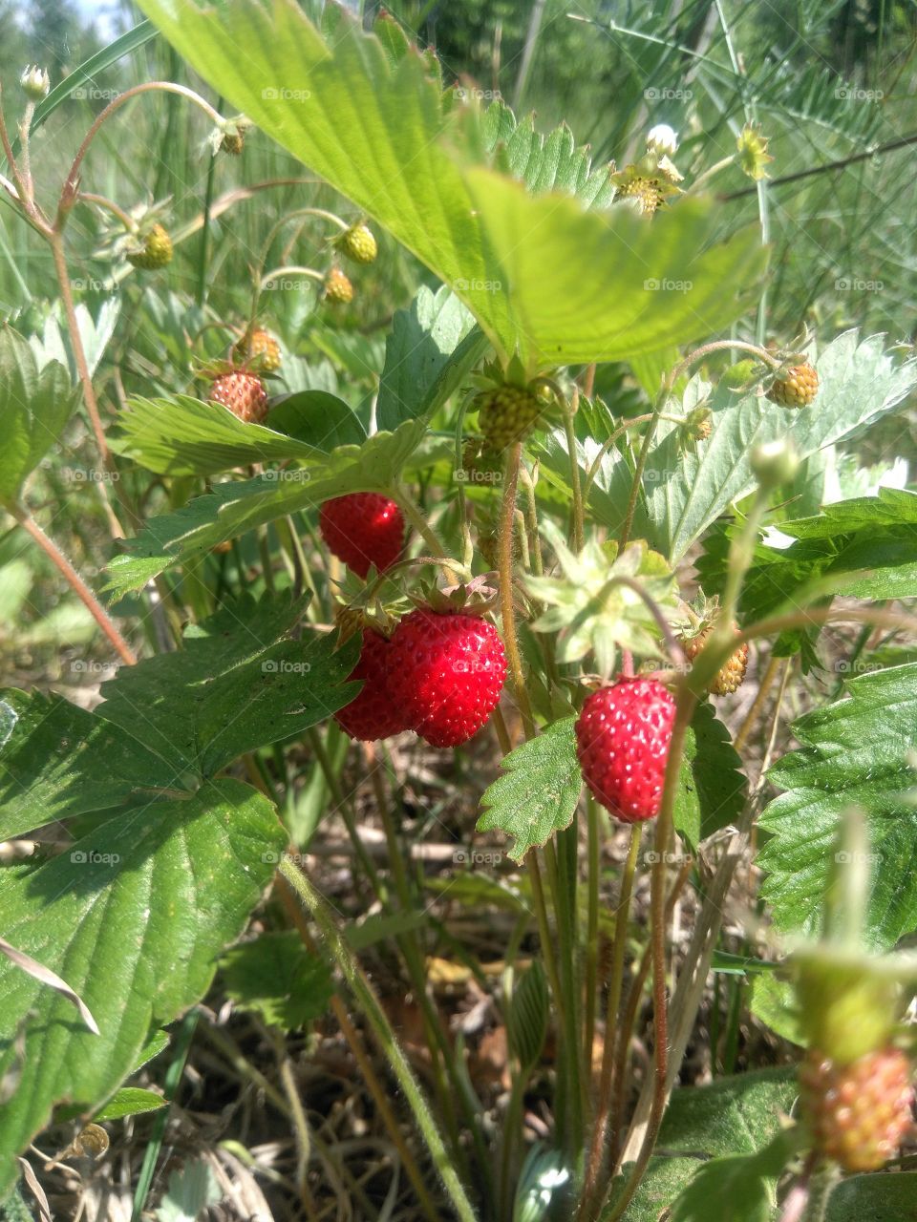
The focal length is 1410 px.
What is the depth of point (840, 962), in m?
0.097
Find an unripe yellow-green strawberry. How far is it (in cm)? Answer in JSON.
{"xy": [729, 667], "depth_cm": 16.4}
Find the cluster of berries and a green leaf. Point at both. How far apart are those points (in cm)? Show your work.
Cluster of berries: pixel (419, 649), depth ~ 15.3 cm
Green leaf: pixel (261, 506), depth ~ 14.6 cm
Offset in the image plane ~ 2.2 cm
Depth offset = 15.3 - 14.6 = 0.7 cm
Straight-line distance = sqrt(offset in the image plane**2 + depth offset**2) = sqrt(2.2**2 + 0.7**2) = 2.3 cm
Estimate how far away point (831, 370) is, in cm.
18.1
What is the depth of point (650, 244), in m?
0.123
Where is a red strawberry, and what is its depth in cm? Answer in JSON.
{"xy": [627, 746], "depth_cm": 13.4}
